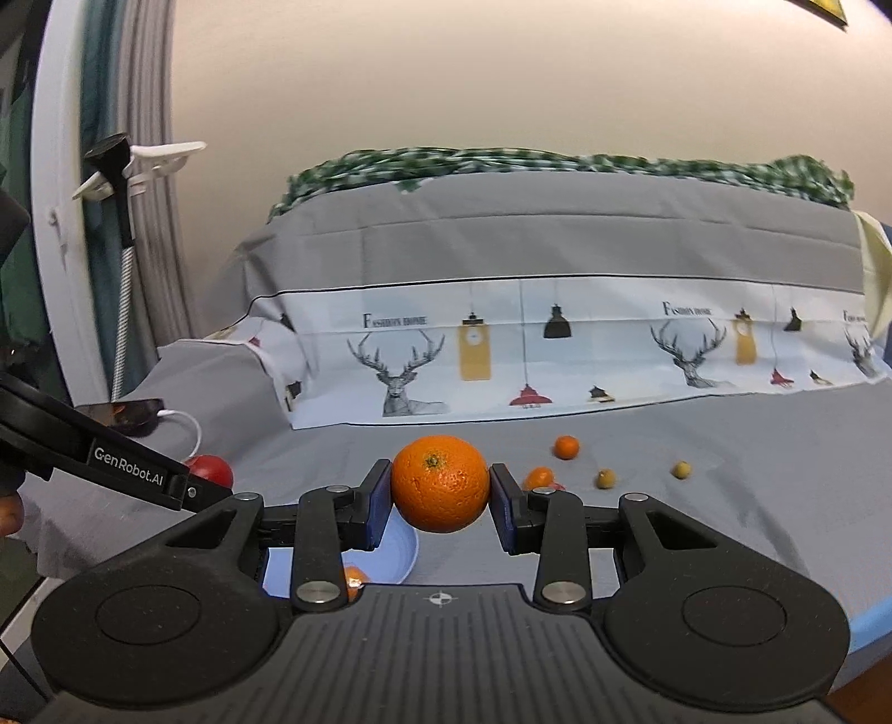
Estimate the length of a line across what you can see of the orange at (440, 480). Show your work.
True size ≈ 3.0 cm
Edge pixels: (440, 435), (440, 532)
Apparent size = 532 − 435 = 97 px
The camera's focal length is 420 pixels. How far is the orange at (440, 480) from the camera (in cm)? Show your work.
Distance = focal length × true size ÷ apparent size = 420 × 3.0 ÷ 97 = 13.0 cm
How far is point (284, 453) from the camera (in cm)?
64.0
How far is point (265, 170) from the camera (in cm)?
93.1
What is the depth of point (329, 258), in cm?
81.5
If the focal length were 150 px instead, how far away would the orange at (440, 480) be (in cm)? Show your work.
Distance = focal length × true size ÷ apparent size = 150 × 3.0 ÷ 97 = 4.6 cm
